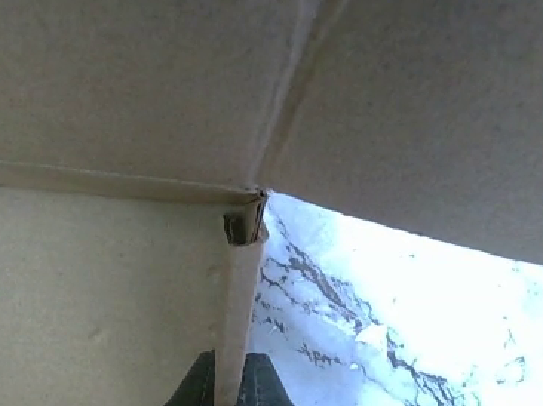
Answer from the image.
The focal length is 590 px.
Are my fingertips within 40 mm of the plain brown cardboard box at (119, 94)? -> No.
